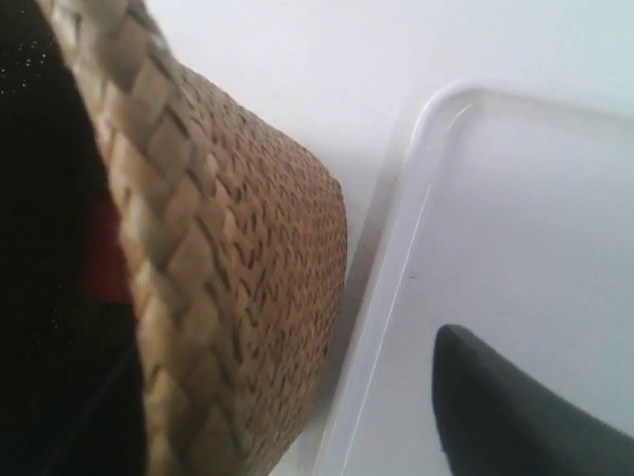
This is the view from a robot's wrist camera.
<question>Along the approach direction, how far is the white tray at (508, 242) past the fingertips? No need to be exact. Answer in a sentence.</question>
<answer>Along the tool axis, the white tray at (508, 242) sits beyond the tool tip by 0.16 metres.</answer>
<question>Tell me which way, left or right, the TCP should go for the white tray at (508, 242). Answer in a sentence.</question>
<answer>Relative to the gripper, the white tray at (508, 242) is on the right.</answer>
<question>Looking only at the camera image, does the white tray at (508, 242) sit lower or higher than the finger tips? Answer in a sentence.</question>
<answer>The white tray at (508, 242) is higher in the camera image.</answer>
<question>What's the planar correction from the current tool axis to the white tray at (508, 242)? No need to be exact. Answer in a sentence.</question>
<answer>To line the gripper up with the white tray at (508, 242) in its own frame, it should move 0.11 metres to the right and 0.03 metres down.</answer>
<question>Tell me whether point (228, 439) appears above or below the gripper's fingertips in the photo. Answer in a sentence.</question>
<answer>Point (228, 439) appears below the gripper's fingertips in the photo.</answer>
